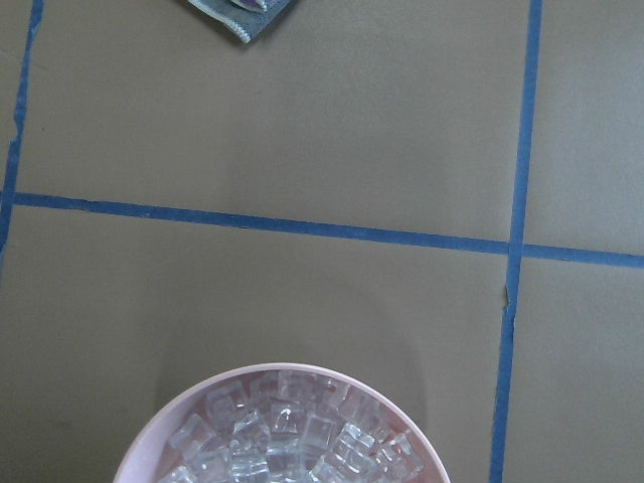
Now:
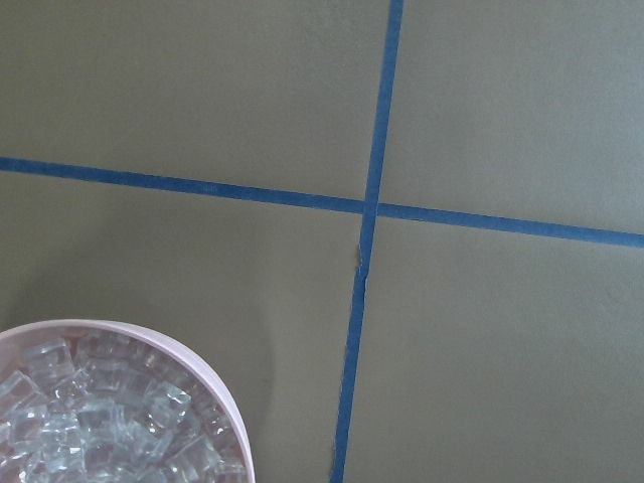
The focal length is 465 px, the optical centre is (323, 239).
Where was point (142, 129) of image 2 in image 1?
[295, 178]
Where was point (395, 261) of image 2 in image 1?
[543, 300]
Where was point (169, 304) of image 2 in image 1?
[323, 345]
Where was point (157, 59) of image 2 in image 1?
[309, 114]
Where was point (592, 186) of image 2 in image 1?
out of view
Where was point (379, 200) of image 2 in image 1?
[524, 241]
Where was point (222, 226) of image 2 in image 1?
[373, 269]
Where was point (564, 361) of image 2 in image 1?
out of view
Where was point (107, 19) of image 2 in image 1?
[262, 78]
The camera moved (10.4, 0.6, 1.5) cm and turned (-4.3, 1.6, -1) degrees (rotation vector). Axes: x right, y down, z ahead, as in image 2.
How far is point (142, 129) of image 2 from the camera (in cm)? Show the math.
Same point in image 1: (295, 178)
Lens distortion: small
With the camera's turn undone = (295, 178) rotated by (4.3, -1.6, 1) degrees = (283, 141)
Parallax in x = 283 - 142 = 141 px
Pixels from centre = 283 - 323 = -40 px
Depth = (focal length · move right - pixels from centre · move ahead) / parallax = (465 · 10.4 - (-40) · 1.5) / 141 = (4836 - (-60)) / 141 = 4896 / 141 = 34.7 cm
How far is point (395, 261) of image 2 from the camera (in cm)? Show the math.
Same point in image 1: (543, 300)
Lens distortion: small
With the camera's turn undone = (543, 300) rotated by (4.3, -1.6, 1) degrees = (525, 268)
Parallax in x = 525 - 395 = 130 px
Pixels from centre = 525 - 323 = 202 px
Depth = (focal length · move right - pixels from centre · move ahead) / parallax = (465 · 10.4 - 202 · 1.5) / 130 = (4836 - 303) / 130 = 4533 / 130 = 34.9 cm
